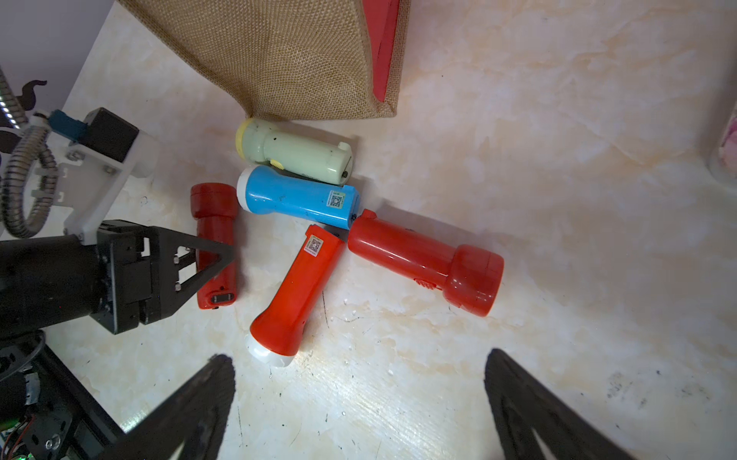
In image terms, the vertical direction the pale green plastic flashlight seen at (295,153) must move to reach the bright red plastic flashlight seen at (423,258) is down.
In camera directions, the orange-red plastic flashlight seen at (295,291) must be moved to the small white QR-code sticker seen at (315,245) by 17 mm to the right, 38 mm up and 6 mm forward.
direction to move the bright red plastic flashlight seen at (423,258) to reach the pale green plastic flashlight seen at (295,153), left or right: left
In this picture, the blue plastic flashlight seen at (295,199) is positioned, with respect to the bright red plastic flashlight seen at (423,258), to the left.
